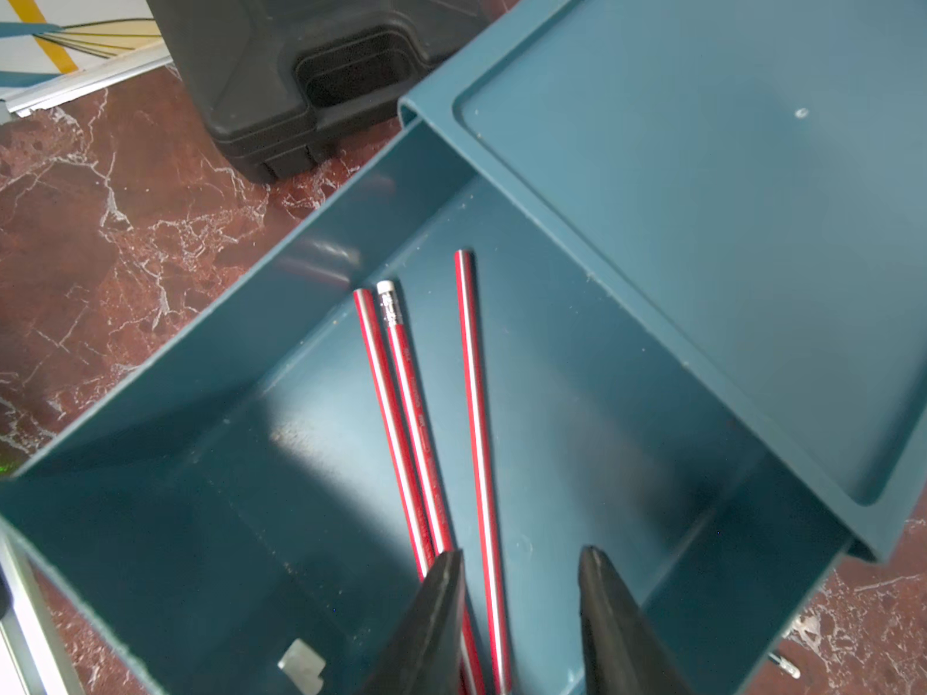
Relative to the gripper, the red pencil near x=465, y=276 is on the left.
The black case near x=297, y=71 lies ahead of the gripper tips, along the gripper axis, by 29 cm.
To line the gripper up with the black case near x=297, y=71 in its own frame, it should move 17 cm left and 13 cm up.
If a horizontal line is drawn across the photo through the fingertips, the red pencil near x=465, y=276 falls above it.
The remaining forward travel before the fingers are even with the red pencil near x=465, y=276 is 11 cm.
